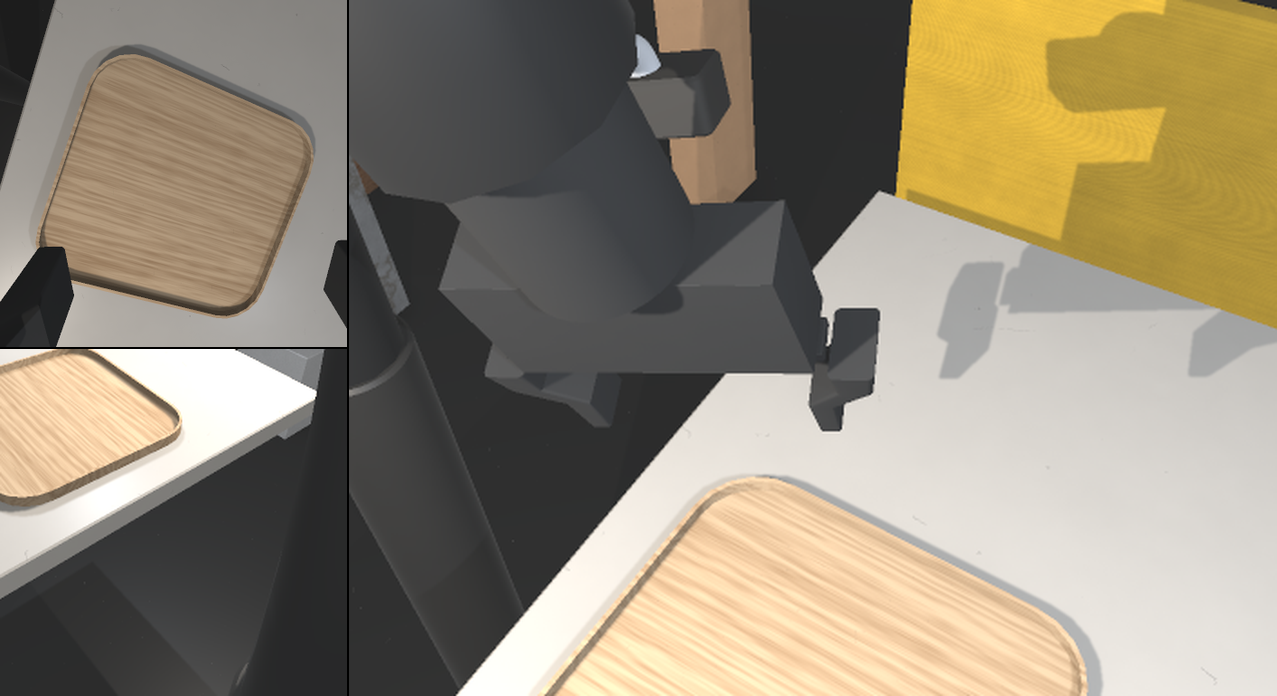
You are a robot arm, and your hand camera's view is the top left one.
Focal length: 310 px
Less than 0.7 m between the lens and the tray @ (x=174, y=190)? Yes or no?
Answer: yes
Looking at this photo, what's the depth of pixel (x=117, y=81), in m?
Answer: 0.31 m or so.
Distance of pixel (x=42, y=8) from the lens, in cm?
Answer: The camera is 111 cm from pixel (x=42, y=8).
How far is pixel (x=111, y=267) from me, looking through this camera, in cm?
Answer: 34 cm.
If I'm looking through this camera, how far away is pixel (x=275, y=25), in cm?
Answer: It's roughly 34 cm from the lens.
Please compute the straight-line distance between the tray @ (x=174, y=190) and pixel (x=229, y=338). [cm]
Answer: 20 cm
